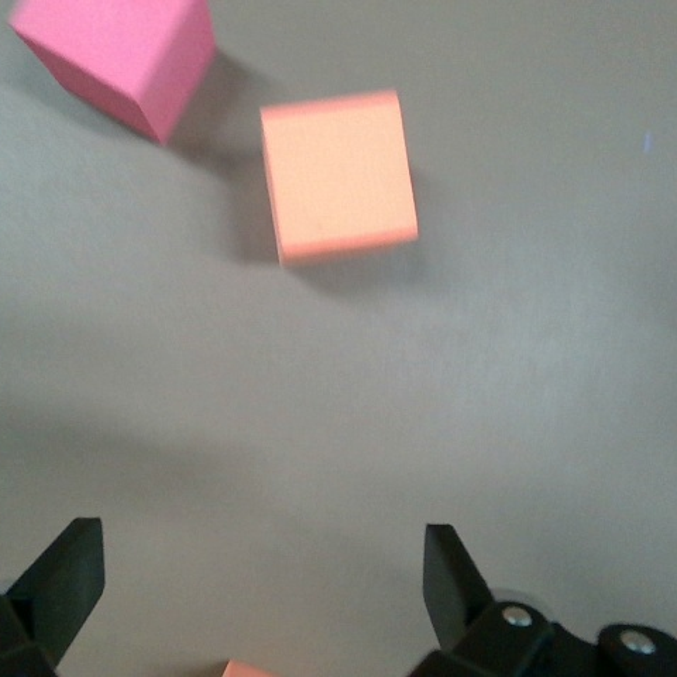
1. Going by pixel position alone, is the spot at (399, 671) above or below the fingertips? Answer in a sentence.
In the image, the spot at (399, 671) is below the fingertips.
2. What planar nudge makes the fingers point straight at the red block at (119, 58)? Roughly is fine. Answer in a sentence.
The offset is 7 cm left and 18 cm up.
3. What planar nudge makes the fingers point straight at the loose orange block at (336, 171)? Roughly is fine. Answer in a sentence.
The offset is 3 cm right and 13 cm up.
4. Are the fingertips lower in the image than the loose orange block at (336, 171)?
Yes.
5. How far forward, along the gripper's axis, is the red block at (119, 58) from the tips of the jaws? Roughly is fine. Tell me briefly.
The red block at (119, 58): 8 cm.
